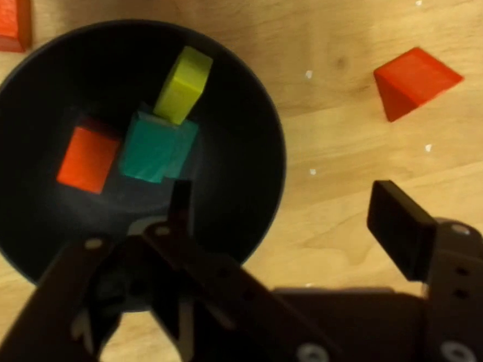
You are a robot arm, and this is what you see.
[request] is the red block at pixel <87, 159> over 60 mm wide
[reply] No.
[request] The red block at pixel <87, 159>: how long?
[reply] 40 mm.
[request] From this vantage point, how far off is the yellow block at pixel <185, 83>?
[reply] 216 mm.
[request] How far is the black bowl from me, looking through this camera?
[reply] 272 mm.
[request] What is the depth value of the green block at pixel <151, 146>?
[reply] 220 mm.
